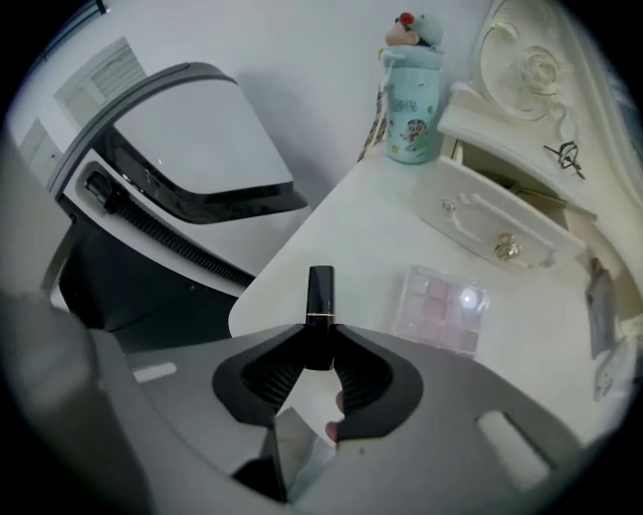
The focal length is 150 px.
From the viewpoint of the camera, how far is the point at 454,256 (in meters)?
0.128

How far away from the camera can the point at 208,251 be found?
0.247m

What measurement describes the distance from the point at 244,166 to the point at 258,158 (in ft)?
0.150

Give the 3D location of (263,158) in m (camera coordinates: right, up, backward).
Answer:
(-0.133, 0.214, -0.301)

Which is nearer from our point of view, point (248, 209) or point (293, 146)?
point (248, 209)

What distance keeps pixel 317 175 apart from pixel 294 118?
209mm

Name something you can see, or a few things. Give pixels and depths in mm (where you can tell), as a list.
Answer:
- desk (373, 230): 167 mm
- open drawer (498, 226)
- pink palette (440, 307): 108 mm
- black lipstick (322, 297): 118 mm

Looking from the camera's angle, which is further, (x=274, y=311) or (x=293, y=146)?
(x=293, y=146)

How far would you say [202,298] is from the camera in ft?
0.866

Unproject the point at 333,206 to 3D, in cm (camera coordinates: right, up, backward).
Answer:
(1.5, 6.2, -20.1)

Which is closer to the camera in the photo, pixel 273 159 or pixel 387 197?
pixel 387 197

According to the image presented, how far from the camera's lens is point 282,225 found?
37.4cm

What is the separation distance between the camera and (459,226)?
0.115 m

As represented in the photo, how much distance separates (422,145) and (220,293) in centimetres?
46.6

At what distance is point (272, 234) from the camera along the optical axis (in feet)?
1.159

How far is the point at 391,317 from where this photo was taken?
118 millimetres

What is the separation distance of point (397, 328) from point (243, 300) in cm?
16.6

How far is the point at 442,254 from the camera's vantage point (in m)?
0.132
